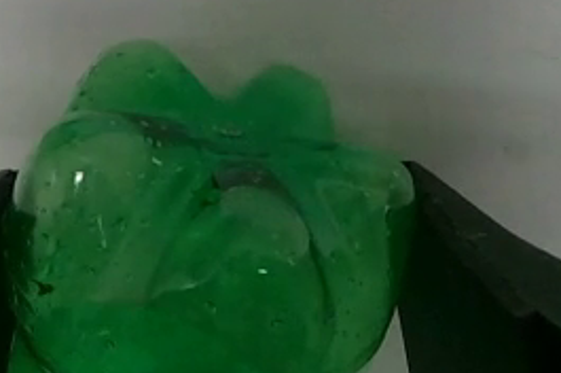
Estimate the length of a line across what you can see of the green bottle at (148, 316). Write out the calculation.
True span ≈ 5.2 cm
Edges: (15, 306), (382, 334)
Apparent span = √((382 − 15)² + (334 − 306)²) = 368 px
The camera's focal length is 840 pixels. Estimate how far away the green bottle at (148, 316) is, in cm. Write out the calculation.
Distance from the camera = focal length × true span / apparent span = 840 × 5.2 / 368 = 11.9 cm
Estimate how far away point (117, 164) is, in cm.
11.6
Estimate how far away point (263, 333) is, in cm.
10.8
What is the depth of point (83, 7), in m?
0.163
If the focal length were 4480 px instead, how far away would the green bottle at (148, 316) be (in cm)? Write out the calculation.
Distance from the camera = focal length × true span / apparent span = 4480 × 5.2 / 368 = 63.3 cm
